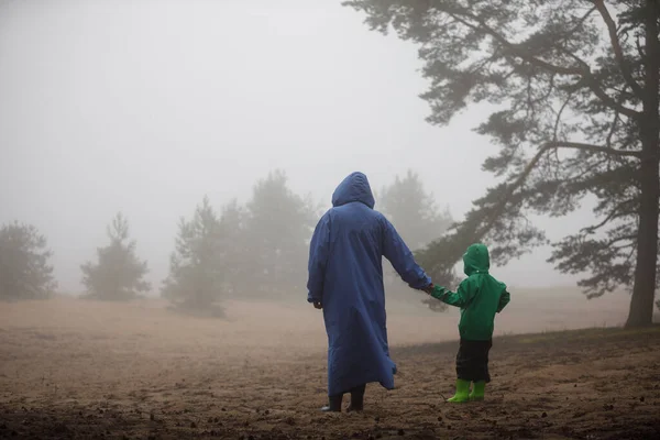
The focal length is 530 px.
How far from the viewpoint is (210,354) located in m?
15.5

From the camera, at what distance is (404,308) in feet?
128

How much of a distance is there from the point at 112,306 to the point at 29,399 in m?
21.2

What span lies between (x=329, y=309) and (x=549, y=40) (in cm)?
1230

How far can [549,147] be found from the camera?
14.8 meters

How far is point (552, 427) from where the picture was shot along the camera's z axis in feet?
13.0

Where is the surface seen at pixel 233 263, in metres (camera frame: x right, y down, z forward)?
(-7.19, 3.25, 39.62)

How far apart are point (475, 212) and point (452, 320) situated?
20597mm

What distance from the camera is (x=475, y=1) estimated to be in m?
14.2

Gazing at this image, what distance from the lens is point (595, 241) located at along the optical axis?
1473 centimetres

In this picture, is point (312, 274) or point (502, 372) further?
point (502, 372)

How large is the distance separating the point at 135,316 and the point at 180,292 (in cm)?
522

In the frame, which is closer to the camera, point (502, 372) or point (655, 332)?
point (502, 372)

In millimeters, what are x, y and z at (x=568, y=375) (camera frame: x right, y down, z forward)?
(3308, 2162, 7363)

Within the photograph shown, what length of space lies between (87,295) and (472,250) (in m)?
30.1

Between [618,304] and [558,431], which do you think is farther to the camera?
[618,304]

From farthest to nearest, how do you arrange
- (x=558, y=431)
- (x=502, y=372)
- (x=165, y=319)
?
1. (x=165, y=319)
2. (x=502, y=372)
3. (x=558, y=431)

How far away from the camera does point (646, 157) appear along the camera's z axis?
13508 mm

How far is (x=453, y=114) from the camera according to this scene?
15555 millimetres

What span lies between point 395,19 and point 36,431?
13.4 metres

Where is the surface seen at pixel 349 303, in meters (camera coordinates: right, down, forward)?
(0.19, 0.81, 5.17)

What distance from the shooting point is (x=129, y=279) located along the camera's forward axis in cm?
3195

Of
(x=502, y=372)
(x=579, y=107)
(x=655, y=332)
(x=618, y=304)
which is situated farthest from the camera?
(x=618, y=304)
